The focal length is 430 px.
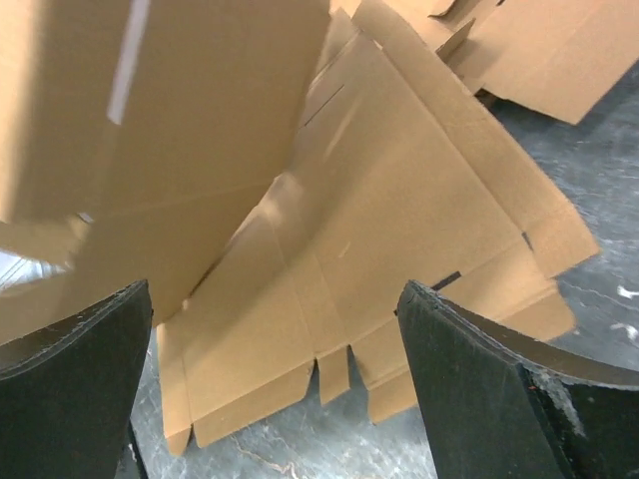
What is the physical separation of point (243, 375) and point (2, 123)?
0.25 metres

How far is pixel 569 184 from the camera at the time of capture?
1.091 ft

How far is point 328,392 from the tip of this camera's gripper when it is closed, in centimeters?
18.8

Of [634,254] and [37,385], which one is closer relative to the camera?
[37,385]

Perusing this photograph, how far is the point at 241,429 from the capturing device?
0.34m

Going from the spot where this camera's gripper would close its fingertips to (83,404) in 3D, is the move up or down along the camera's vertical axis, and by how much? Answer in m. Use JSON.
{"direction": "down", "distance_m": 0.020}

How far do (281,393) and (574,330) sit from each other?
0.20m

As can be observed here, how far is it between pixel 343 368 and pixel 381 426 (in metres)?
0.04

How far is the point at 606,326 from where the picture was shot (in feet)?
0.91

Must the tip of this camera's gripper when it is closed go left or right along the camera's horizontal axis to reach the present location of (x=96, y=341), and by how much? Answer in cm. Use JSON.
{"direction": "left", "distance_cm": 3.7}

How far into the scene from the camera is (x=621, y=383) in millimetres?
65

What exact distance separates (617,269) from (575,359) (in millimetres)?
245

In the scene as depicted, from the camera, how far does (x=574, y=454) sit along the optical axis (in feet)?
0.21

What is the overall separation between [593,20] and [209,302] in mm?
354

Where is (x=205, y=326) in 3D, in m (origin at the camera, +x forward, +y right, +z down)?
(0.369, -0.100, 0.076)

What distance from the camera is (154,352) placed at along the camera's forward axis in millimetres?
414

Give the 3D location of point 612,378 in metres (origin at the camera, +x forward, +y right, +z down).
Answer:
(0.070, 0.045, 0.021)

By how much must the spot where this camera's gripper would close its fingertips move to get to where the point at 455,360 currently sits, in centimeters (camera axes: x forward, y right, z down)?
(-4.4, 4.8, 1.1)

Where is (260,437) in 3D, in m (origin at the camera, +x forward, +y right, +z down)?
(0.325, -0.046, 0.151)

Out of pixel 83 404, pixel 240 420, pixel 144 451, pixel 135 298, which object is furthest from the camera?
pixel 144 451

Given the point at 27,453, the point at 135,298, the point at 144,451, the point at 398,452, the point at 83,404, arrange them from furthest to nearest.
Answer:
the point at 144,451 → the point at 398,452 → the point at 135,298 → the point at 83,404 → the point at 27,453

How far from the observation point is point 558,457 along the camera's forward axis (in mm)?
68

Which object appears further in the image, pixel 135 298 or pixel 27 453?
pixel 135 298

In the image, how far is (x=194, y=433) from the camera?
347 millimetres

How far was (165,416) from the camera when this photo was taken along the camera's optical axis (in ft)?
1.18

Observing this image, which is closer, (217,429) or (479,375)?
(479,375)

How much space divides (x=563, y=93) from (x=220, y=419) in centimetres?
34.0
